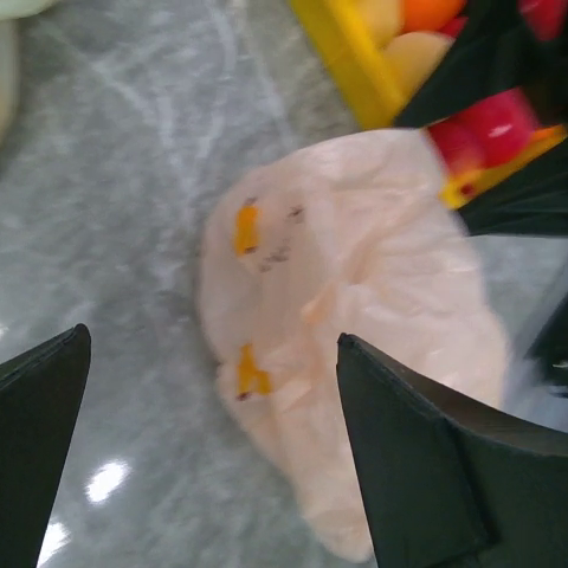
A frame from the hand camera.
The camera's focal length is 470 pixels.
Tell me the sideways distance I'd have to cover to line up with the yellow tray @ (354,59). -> Right: 4.2 in.
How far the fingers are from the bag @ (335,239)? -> 4.2 in.
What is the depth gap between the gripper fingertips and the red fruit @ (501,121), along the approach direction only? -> 11.5 in.
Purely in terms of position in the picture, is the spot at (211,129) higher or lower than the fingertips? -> Higher.
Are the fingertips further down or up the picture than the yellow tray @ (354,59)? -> Down.
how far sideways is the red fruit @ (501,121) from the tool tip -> Right: 9.5 in.
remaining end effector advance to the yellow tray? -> 12.3 in.
